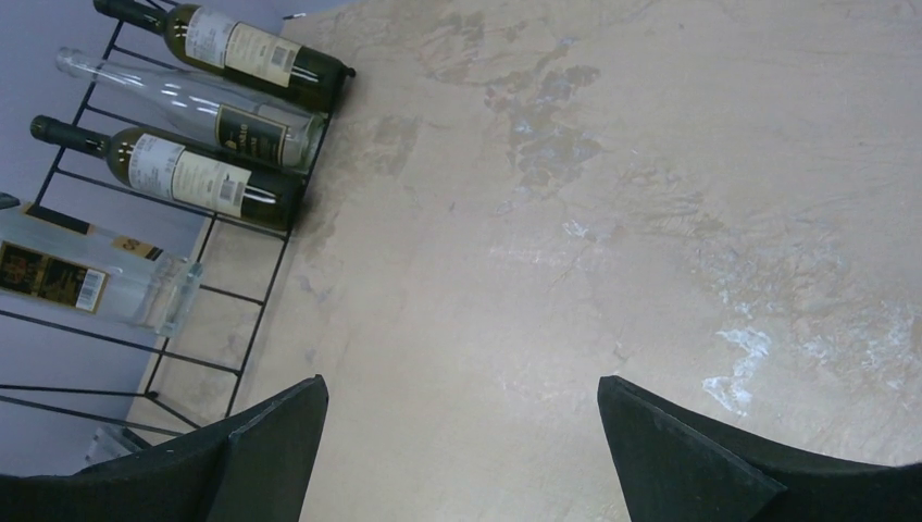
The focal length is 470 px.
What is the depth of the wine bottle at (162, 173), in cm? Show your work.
Actual size ≈ 7.7 cm
Opposite edges: (155, 196), (174, 134)
Apparent size = √((174 - 155)² + (196 - 134)²) = 65 px
Depth = focal length · actual size / apparent size = 470 · 7.7 / 65 = 55.7 cm
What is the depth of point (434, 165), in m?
0.529
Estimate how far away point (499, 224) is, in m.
0.461
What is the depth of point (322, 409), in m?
0.137
